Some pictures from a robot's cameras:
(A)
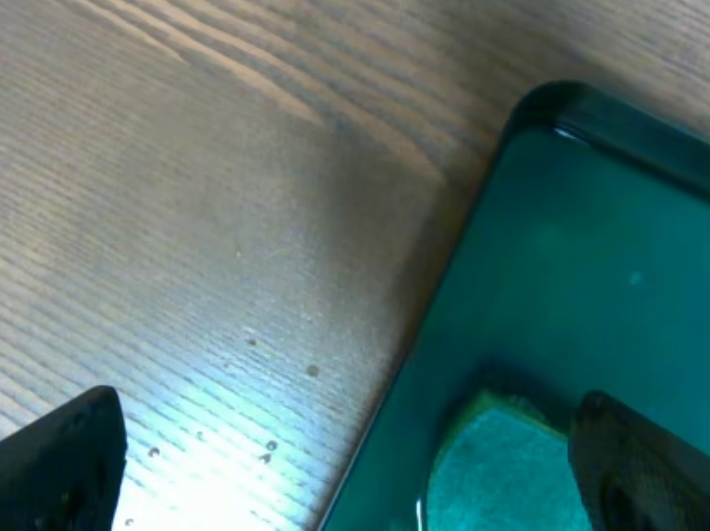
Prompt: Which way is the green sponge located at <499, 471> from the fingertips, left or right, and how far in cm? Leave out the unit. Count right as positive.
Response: +5.8

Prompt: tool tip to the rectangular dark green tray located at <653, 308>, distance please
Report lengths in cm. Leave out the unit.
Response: 20.6

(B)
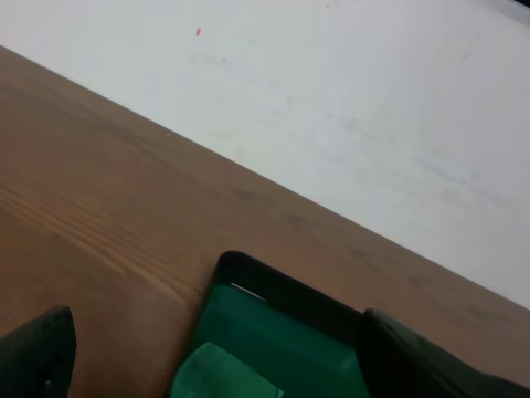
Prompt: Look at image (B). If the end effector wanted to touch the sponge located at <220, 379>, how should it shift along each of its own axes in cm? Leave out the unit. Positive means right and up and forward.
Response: (+0.3, -14.5, +9.4)

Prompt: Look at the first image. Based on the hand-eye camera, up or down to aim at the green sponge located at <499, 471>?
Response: down

